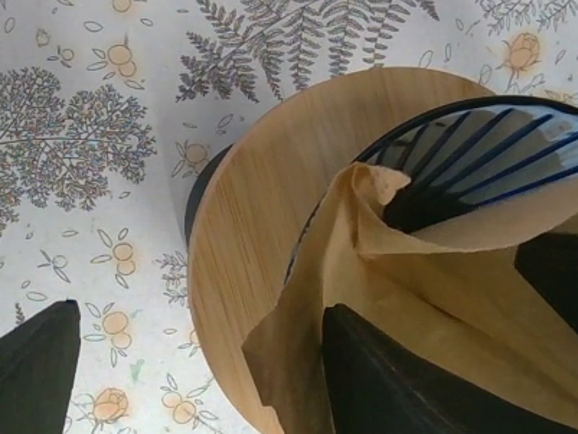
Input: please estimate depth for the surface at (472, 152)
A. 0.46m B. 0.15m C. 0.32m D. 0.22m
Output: B
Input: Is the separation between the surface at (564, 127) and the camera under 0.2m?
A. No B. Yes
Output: B
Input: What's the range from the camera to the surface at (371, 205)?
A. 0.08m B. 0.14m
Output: B
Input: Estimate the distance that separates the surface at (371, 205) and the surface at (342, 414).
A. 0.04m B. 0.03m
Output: A
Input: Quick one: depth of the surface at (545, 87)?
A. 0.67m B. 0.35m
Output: B
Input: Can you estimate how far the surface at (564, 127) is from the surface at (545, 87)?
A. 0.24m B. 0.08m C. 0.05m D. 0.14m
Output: A
